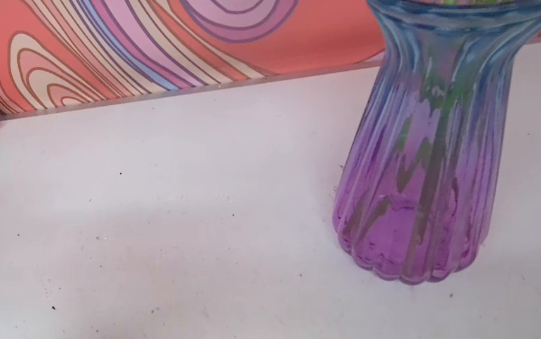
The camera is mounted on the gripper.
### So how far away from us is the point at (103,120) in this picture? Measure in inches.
Looks like 21.8 inches.

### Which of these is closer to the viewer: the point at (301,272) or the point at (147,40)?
The nearer one is the point at (301,272).

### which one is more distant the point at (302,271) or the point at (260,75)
The point at (260,75) sits farther back.

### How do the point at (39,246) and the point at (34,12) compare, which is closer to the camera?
The closer one is the point at (39,246).

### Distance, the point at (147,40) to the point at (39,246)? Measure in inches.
Around 11.6 inches.

